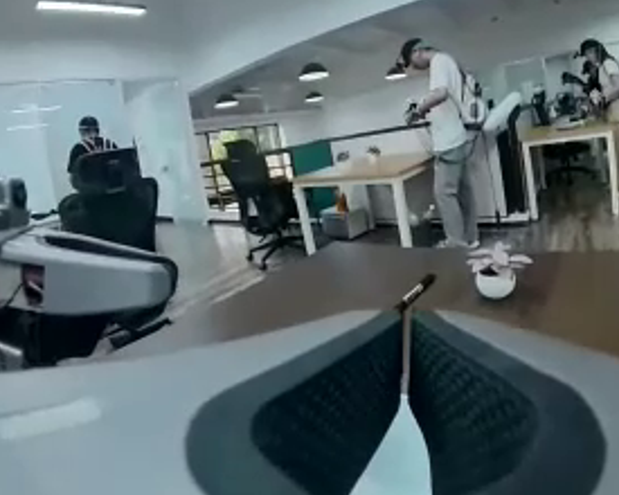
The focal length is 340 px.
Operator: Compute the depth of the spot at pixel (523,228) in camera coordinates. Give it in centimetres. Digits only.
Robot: 238
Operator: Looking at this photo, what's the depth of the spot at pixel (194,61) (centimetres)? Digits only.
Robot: 464
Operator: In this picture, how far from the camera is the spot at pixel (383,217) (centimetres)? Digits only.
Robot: 334
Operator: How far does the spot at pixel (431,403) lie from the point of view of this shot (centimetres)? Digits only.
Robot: 10
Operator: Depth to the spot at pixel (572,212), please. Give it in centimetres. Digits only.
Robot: 231
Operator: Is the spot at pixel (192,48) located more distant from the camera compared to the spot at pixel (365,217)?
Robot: yes
